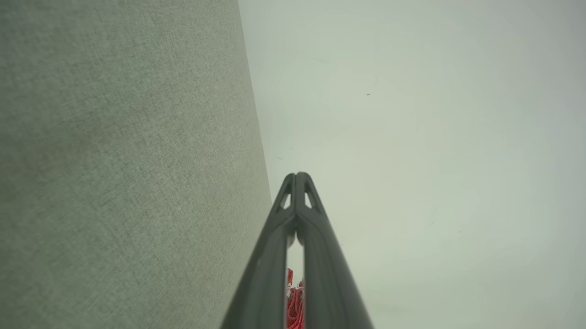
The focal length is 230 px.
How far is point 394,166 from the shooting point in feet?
2.11

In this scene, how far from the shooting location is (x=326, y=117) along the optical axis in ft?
1.91

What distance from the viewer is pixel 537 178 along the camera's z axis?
0.61 meters

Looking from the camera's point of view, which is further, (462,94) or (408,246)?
(408,246)

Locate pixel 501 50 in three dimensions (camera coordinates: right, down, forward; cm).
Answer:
(46.5, -24.3, 47.1)

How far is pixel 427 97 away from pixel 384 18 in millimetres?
214

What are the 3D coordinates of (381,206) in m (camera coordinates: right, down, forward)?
(0.287, 0.152, 0.721)

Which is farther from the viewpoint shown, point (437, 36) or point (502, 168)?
point (502, 168)

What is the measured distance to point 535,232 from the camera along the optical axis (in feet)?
2.18

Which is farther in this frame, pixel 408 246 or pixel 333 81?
pixel 408 246

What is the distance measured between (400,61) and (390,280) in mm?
761

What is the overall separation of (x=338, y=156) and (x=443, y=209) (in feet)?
1.32

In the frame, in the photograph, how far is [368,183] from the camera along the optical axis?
0.68 metres

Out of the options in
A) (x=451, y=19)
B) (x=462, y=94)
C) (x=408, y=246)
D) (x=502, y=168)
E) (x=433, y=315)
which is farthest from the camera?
(x=433, y=315)

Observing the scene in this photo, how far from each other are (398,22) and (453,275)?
2.800 ft

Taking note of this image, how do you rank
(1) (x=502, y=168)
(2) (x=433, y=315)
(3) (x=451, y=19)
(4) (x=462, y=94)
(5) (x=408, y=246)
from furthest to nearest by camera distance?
(2) (x=433, y=315) > (5) (x=408, y=246) > (1) (x=502, y=168) > (4) (x=462, y=94) > (3) (x=451, y=19)

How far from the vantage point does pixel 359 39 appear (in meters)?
0.49

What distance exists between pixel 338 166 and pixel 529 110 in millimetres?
500

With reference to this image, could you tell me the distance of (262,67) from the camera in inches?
20.79

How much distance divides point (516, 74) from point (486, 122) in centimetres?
12.5

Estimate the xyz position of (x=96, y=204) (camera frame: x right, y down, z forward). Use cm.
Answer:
(-11.6, 2.7, 12.8)

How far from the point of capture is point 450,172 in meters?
0.64

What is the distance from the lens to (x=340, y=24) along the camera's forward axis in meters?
0.47
